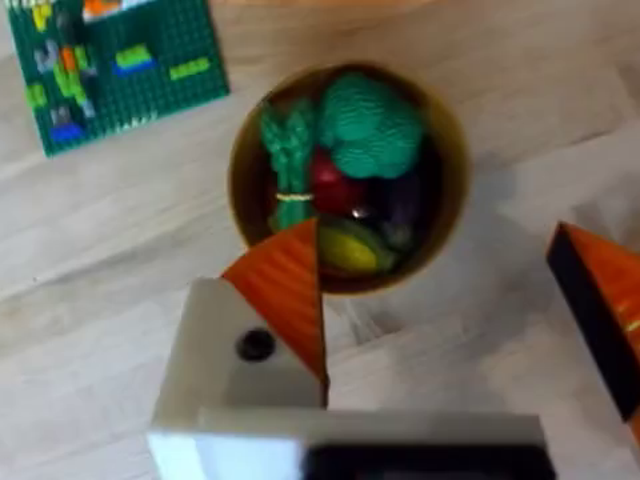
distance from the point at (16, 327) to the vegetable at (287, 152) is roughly 288 millimeters
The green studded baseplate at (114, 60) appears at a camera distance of 407 millimeters.
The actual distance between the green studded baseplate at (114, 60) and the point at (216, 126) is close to 104 millimeters.
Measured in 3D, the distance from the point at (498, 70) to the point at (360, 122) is 151 millimeters.
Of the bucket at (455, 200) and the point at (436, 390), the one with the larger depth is the point at (436, 390).
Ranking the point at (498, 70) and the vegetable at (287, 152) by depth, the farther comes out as the point at (498, 70).
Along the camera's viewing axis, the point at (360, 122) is 297 millimeters out.
